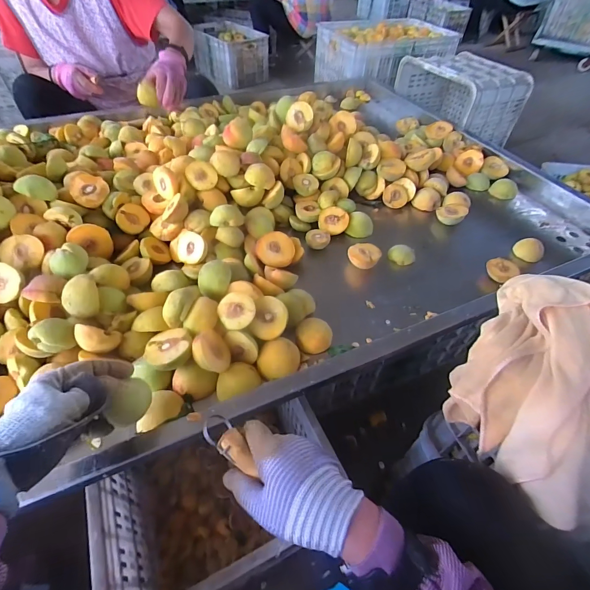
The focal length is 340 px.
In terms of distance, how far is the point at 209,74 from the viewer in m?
2.434

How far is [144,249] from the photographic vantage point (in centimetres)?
63.5

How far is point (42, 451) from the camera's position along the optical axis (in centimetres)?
29.0

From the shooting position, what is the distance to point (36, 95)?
3.485 ft

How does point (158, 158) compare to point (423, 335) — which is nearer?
point (423, 335)

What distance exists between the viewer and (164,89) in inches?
34.71

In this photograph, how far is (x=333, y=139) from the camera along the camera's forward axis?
2.696 feet

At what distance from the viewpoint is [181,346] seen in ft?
1.518

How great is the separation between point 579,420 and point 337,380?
21.21 inches

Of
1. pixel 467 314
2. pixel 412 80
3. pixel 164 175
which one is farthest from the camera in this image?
pixel 412 80

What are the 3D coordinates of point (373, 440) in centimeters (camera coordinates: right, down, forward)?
(19.0, 35.2, 81.7)

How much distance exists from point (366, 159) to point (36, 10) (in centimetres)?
109.4

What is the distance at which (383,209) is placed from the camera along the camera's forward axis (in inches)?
33.27

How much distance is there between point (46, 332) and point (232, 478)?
0.334m

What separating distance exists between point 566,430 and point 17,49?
1.690 metres

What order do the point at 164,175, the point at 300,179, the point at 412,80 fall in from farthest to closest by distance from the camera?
the point at 412,80, the point at 300,179, the point at 164,175

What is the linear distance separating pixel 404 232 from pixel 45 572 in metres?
1.009

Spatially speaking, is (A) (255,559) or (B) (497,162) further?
(B) (497,162)

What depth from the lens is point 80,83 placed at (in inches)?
40.63

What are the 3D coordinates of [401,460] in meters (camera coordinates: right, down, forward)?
(0.251, 0.392, 0.802)

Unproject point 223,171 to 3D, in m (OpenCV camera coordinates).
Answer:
(-0.147, -0.251, 0.690)

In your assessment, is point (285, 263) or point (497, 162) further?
point (497, 162)

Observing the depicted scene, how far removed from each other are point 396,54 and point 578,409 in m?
1.461
